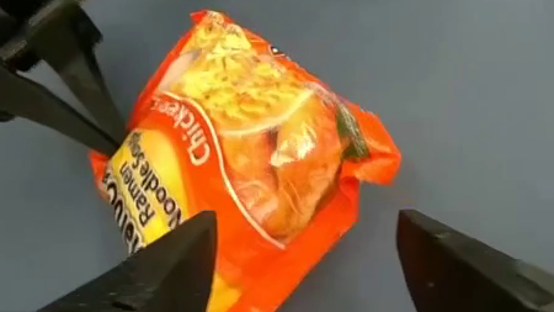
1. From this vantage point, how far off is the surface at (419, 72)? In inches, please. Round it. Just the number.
7
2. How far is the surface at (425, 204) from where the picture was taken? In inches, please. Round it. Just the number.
6
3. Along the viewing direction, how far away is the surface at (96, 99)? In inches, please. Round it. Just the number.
8
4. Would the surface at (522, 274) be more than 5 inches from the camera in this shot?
No
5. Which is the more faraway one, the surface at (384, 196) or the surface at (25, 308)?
surface at (25, 308)
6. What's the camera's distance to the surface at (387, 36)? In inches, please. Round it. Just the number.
8
